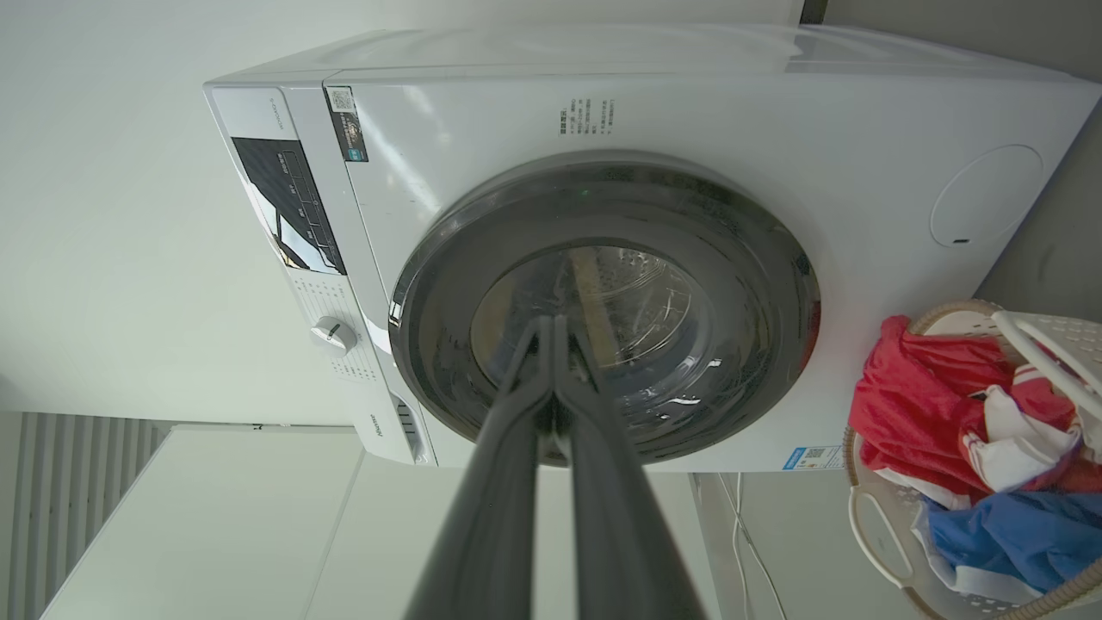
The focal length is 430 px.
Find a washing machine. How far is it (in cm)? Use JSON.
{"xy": [728, 190], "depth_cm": 36.2}
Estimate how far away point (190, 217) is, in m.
1.097
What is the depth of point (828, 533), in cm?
82.4
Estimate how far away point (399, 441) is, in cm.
70.7
